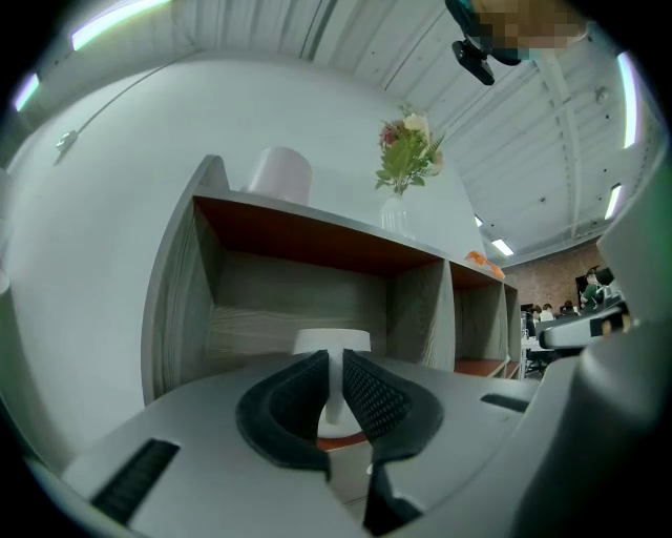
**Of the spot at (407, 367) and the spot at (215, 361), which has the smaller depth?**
The spot at (407, 367).

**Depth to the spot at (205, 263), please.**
15.5 cm.

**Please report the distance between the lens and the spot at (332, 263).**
25.5 cm.

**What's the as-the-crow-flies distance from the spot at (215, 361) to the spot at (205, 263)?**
14.1 cm.

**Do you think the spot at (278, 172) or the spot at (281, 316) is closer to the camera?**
The spot at (278, 172).

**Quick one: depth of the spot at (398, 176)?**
25.9 cm.

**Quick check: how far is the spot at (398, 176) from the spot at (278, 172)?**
21.8 cm.

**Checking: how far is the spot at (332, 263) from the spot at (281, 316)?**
11.5 cm.

